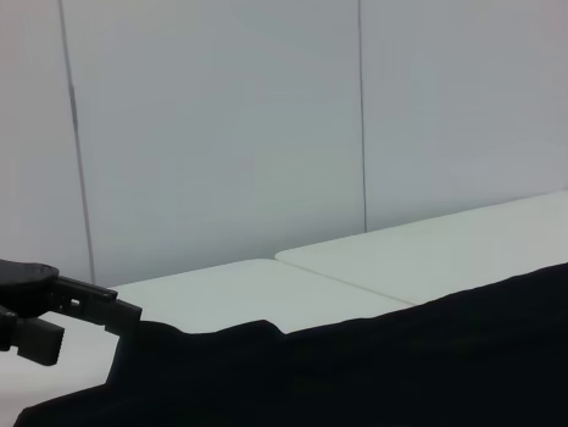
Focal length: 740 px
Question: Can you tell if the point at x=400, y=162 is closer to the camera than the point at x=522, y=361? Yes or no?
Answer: no

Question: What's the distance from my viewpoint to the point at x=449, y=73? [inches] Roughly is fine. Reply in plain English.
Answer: The camera sees the point at x=449, y=73 at a depth of 43 inches.

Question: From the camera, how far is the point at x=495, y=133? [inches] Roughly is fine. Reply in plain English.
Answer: The distance from the camera to the point at x=495, y=133 is 46 inches.

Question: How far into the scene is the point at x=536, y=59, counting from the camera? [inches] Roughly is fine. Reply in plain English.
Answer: In this image, the depth of the point at x=536, y=59 is roughly 46 inches.

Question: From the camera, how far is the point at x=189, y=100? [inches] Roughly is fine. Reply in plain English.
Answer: The distance between the lens and the point at x=189, y=100 is 36 inches.

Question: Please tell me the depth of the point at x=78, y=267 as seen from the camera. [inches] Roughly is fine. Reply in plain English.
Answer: The z-distance from the camera to the point at x=78, y=267 is 35 inches.

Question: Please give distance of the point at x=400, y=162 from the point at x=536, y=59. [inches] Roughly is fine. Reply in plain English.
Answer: The point at x=536, y=59 lies at a distance from the point at x=400, y=162 of about 11 inches.

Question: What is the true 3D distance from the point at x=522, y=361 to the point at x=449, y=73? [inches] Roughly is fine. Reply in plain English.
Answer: distance from the point at x=522, y=361 to the point at x=449, y=73 is roughly 25 inches

